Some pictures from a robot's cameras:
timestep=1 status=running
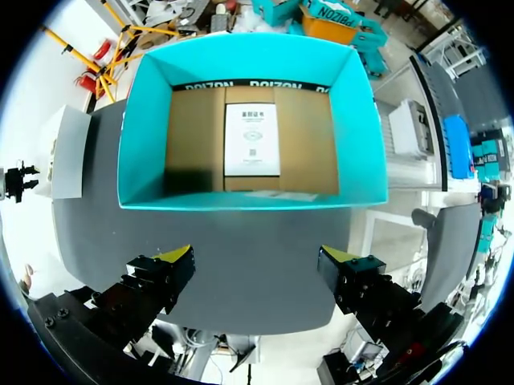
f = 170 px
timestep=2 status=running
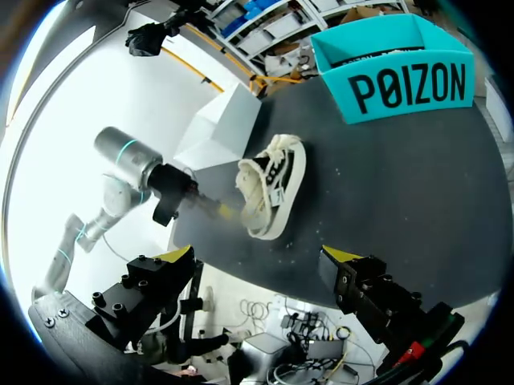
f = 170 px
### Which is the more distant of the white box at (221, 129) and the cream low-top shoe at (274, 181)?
Between the white box at (221, 129) and the cream low-top shoe at (274, 181), the one lying at greater depth is the white box.

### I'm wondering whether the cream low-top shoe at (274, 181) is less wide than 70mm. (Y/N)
N

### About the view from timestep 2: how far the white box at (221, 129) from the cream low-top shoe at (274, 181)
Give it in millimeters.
The direct distance between the white box at (221, 129) and the cream low-top shoe at (274, 181) works out to 296mm.

